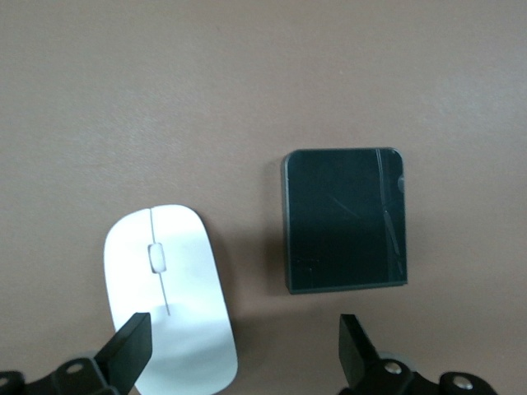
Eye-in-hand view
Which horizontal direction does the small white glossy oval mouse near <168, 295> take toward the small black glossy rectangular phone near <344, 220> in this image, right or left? right
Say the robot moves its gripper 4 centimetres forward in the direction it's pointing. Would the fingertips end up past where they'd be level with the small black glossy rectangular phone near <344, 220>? yes
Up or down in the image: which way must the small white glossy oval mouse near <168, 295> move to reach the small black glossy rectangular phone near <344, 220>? up
